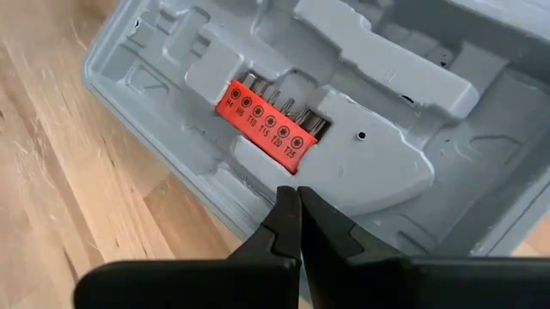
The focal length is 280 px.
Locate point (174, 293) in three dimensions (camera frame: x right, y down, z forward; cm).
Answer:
(-1.3, 1.7, 3.5)

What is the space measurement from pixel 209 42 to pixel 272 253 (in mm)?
122

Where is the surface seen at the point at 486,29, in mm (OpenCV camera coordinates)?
(76, -45, 100)

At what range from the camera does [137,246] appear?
154 millimetres

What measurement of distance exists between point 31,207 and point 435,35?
25.3 cm

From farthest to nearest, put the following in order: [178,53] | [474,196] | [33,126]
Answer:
[33,126]
[178,53]
[474,196]

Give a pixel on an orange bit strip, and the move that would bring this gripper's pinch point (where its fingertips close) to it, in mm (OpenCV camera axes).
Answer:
[268,122], offset (-13, -34, 18)

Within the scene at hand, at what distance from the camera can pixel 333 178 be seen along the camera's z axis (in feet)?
0.377

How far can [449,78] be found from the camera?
102 mm

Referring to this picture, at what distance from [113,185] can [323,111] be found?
5.10 inches

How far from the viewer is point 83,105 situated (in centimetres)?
17.9

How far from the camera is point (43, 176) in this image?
0.607 feet

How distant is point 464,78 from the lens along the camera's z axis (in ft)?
0.345

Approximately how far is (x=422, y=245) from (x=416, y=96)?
5.7 centimetres

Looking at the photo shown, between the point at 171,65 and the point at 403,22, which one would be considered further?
the point at 171,65

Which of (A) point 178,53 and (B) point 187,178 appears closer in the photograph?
(B) point 187,178

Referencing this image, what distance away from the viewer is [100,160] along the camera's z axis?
170 mm

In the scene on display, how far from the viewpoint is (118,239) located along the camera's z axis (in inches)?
6.27
